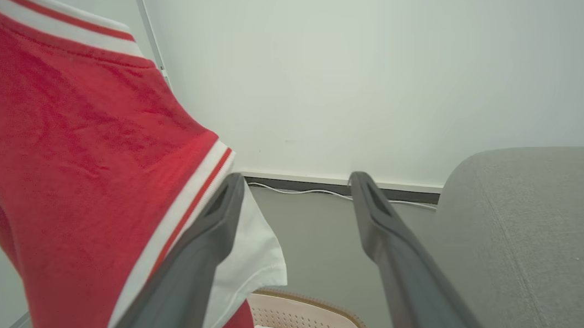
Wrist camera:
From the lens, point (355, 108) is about 0.788m away.
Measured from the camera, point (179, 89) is 0.956m away.
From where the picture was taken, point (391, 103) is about 0.749m away.
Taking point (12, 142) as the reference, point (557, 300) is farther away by 0.126m.
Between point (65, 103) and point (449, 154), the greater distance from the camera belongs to point (449, 154).
